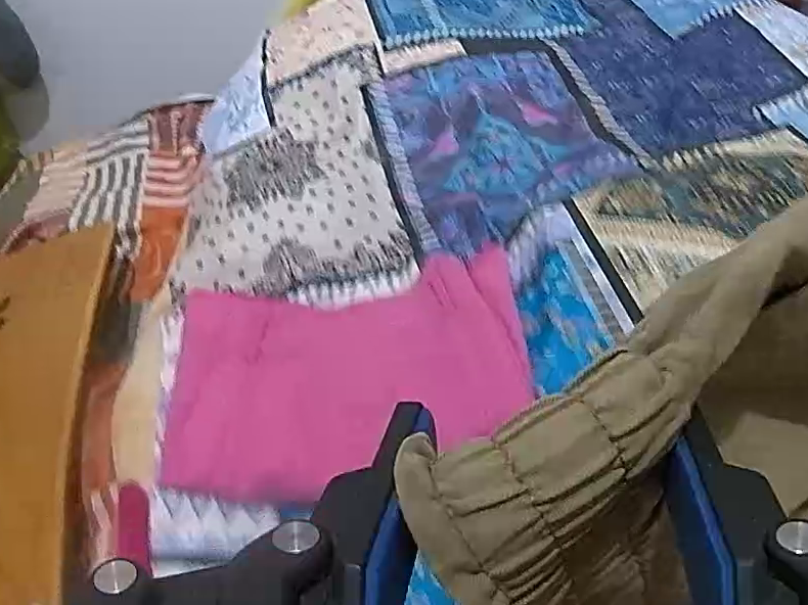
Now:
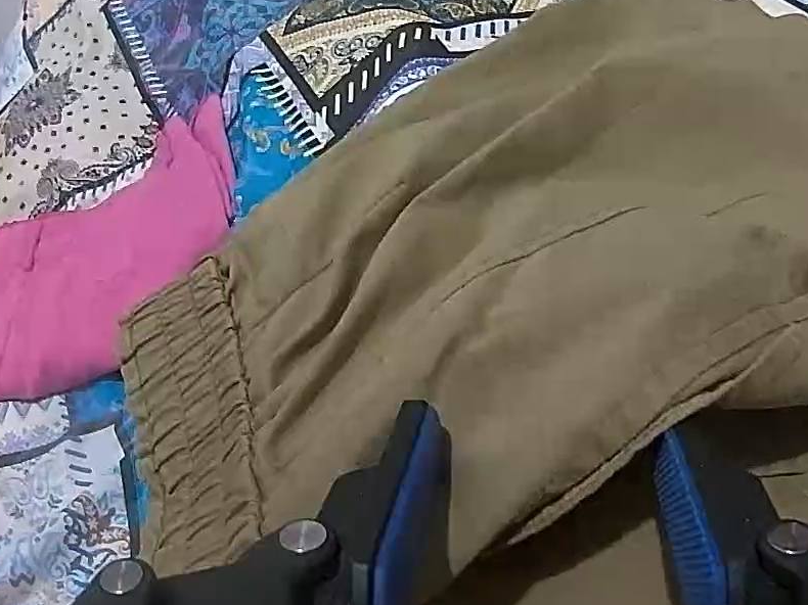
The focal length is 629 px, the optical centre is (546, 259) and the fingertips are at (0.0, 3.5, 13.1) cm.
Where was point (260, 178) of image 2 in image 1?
[562, 373]
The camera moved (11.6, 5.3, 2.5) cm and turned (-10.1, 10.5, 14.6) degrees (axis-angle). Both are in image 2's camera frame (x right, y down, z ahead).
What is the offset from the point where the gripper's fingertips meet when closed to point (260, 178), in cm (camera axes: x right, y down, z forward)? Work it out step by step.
In image 1: (562, 373)
Lens distortion: too large to triangulate
Estimated depth ≈ 31.8 cm
Right of the camera ≈ -15.7 cm
Down from the camera ≈ -4.5 cm
From the fingertips = (right, down, depth) − fingertips = (-15.7, -4.5, 31.8) − (0.0, 3.5, 13.1) = (-15.7, -8.0, 18.7) cm
Is that point where the fingertips would close? no
